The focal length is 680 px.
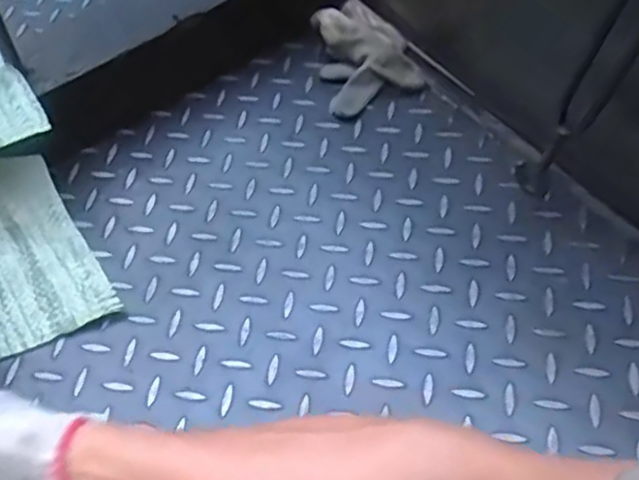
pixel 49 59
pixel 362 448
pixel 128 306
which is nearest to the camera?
pixel 362 448

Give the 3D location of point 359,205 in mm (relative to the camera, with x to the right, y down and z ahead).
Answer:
(39, -34, 661)

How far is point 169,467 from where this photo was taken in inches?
14.93

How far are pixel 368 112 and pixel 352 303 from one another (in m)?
0.23

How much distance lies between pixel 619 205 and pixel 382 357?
0.28 m

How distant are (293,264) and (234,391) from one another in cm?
13.2

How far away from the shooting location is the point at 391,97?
29.06 inches

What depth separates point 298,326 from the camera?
0.59 m

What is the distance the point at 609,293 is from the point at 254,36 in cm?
45.5

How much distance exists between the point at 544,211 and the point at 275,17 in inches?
14.93

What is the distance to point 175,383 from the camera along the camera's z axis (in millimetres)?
556

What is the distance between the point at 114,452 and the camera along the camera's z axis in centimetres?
38.8

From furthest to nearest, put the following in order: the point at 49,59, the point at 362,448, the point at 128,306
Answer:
1. the point at 49,59
2. the point at 128,306
3. the point at 362,448

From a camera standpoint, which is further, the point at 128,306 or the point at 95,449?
the point at 128,306

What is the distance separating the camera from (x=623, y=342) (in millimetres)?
576

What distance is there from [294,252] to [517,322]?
0.20 metres

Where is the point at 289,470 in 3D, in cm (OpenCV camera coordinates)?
(-1.6, 12.3, 36.2)

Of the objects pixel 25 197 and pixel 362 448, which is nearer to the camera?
pixel 362 448

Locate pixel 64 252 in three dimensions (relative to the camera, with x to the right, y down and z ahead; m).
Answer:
(-0.242, 0.012, 0.627)

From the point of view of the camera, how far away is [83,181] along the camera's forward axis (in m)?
0.68

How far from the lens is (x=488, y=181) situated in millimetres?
674

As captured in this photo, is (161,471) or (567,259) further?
(567,259)

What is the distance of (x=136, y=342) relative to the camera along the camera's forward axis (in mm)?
577
